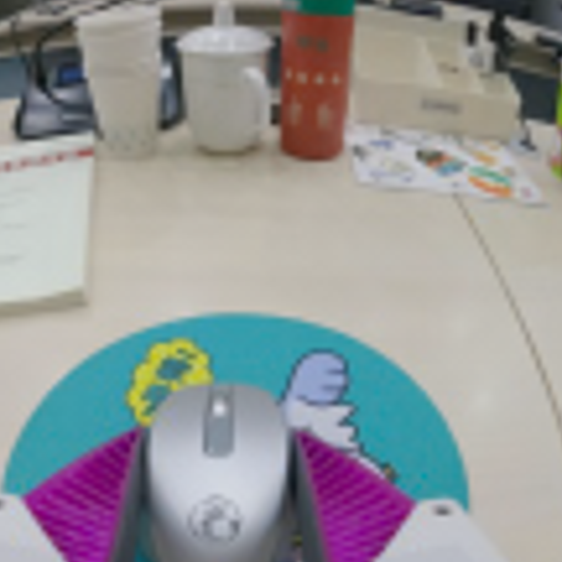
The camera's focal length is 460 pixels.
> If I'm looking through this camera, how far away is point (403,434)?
8.5 inches.
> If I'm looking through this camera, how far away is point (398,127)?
19.8 inches.
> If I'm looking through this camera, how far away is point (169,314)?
10.6 inches.
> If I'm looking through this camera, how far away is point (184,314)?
10.6 inches.
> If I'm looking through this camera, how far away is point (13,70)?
123.8 inches.
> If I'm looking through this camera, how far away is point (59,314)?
10.2 inches.
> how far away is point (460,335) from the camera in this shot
10.6 inches.
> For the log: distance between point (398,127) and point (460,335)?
12.4 inches.
